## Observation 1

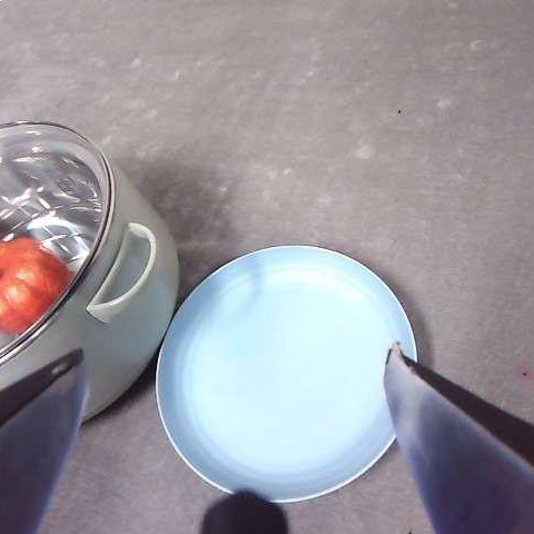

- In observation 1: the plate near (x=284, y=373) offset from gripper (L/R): right by 0.038 meters
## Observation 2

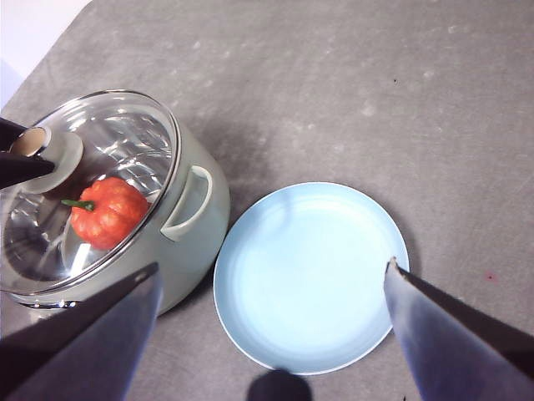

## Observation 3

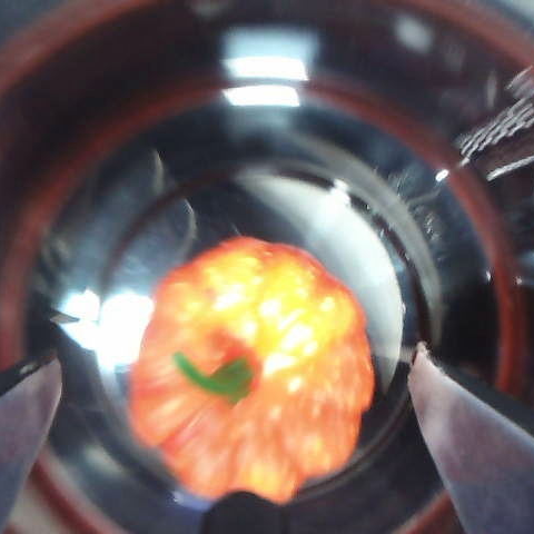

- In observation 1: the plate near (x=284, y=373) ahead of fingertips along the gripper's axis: 0.221 meters
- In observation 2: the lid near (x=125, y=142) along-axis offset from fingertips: 0.346 meters
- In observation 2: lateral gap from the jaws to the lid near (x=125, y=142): left by 0.183 meters
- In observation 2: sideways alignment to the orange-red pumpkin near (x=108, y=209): left by 0.172 meters
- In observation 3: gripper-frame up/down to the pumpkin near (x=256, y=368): down by 0.004 meters
